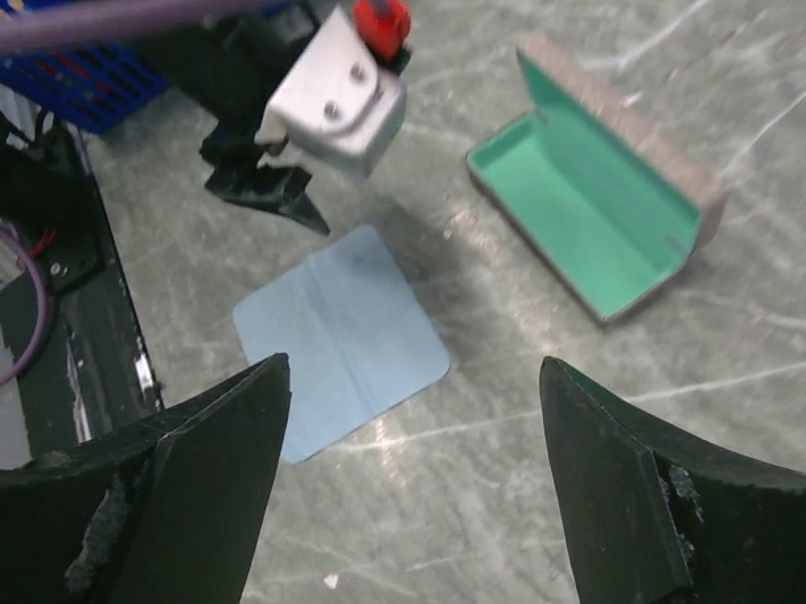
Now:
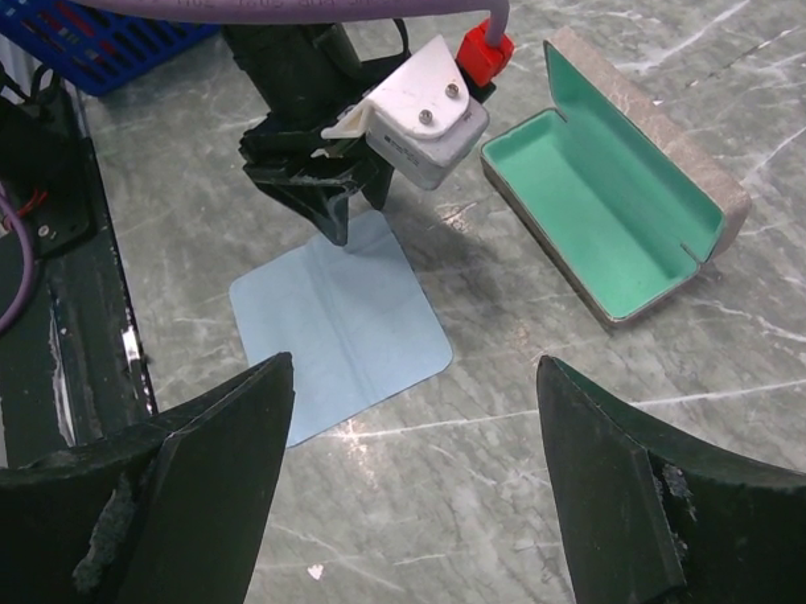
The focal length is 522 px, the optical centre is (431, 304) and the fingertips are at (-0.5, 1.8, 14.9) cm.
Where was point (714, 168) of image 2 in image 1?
[687, 163]
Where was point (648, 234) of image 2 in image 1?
[634, 229]
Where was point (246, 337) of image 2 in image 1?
[251, 358]
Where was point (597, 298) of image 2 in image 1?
[588, 296]
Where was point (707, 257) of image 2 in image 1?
[692, 248]
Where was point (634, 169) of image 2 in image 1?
[615, 167]
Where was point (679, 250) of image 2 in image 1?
[665, 244]
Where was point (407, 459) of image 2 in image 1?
[412, 467]
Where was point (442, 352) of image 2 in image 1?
[440, 360]
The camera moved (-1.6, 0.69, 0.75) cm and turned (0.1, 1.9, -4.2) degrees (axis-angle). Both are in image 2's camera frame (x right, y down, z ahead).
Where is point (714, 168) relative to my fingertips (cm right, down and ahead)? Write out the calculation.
Same point in image 1: (687, 163)
Lens distortion: small
Corrected for the turn = (687, 163) rotated by (-0.1, -1.9, 4.2) degrees = (675, 184)
Shift in x = 675 − 714 = -39 px
Pixels from centre = 675 − 431 = 244 px
Depth = (focal length × move right − pixels from centre × move ahead) ÷ shift = (522 × (-1.6) − 244 × 0.75) ÷ (-39) = (-835.2 − 183) ÷ (-39) = -1018.2 ÷ (-39) = 26.1 cm
Right of the camera ≈ 14.3 cm
Down from the camera ≈ -6.9 cm
From the fingertips = (right, down, depth) − fingertips = (14.3, -6.9, 26.1) − (-0.5, 1.8, 14.9) = (14.8, -8.7, 11.2) cm
Between the fingers? no
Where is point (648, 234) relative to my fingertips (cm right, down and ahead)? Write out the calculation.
Same point in image 1: (634, 229)
Lens distortion: small
Corrected for the turn = (634, 229) rotated by (-0.1, -1.9, 4.2) degrees = (619, 245)
Shift in x = 619 − 648 = -29 px
Pixels from centre = 619 − 431 = 188 px
Depth = (focal length × move right − pixels from centre × move ahead) ÷ shift = (522 × (-1.6) − 188 × 0.75) ÷ (-29) = (-835.2 − 141) ÷ (-29) = -976.2 ÷ (-29) = 33.7 cm
Right of the camera = (x − centre x) × depth ÷ focal length = (648 − 431) × 33.7 ÷ 522 = 14.0 cm
Down from the camera = (y − centre y) × depth ÷ focal length = (234 − 304) × 33.7 ÷ 522 = -4.5 cm
From the fingertips = (right, down, depth) − fingertips = (14.0, -4.5, 33.7) − (-0.5, 1.8, 14.9) = (14.5, -6.3, 18.8) cm
Between the fingers? no
